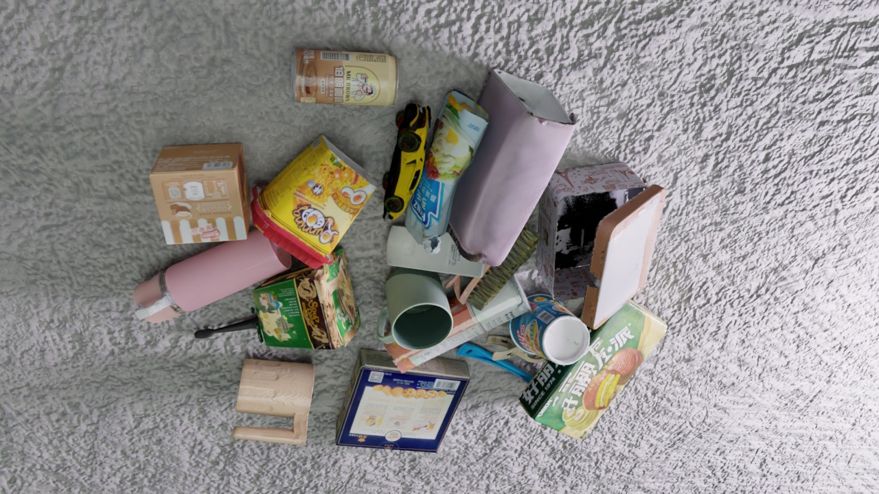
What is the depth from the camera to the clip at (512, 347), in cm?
101.3
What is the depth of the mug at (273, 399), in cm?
92.6
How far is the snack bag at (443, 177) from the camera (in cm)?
76.8
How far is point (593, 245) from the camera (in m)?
0.771
